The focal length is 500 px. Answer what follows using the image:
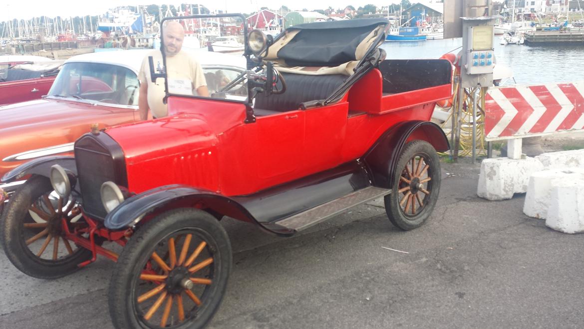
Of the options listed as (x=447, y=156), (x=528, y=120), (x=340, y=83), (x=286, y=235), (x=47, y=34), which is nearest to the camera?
(x=286, y=235)

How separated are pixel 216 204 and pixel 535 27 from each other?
206ft

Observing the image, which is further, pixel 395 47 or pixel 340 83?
pixel 395 47

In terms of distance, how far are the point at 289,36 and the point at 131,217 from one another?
300 centimetres

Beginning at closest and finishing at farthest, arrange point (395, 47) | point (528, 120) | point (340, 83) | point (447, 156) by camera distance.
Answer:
point (340, 83) < point (528, 120) < point (447, 156) < point (395, 47)

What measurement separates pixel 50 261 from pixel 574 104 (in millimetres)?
6074

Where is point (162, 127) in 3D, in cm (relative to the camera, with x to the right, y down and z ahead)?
(-88, -25, 341)

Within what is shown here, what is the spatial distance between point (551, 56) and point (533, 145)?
36885mm

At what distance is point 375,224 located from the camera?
4887 millimetres

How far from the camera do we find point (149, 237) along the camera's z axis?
2.72m

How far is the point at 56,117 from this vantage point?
506 cm

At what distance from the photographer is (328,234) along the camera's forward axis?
4.63 meters

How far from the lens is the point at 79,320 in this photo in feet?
10.7

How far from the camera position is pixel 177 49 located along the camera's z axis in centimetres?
402

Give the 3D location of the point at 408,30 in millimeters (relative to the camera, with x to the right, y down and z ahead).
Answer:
(8837, -10206, 38094)

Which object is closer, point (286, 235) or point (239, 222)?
point (286, 235)

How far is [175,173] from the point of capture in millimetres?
3289

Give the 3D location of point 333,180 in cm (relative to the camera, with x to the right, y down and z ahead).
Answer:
(36, 14, 427)

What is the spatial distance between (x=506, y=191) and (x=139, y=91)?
4.05 meters

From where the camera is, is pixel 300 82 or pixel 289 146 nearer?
pixel 289 146

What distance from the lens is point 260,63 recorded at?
13.7 ft

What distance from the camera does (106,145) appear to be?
10.1ft

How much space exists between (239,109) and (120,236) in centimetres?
116
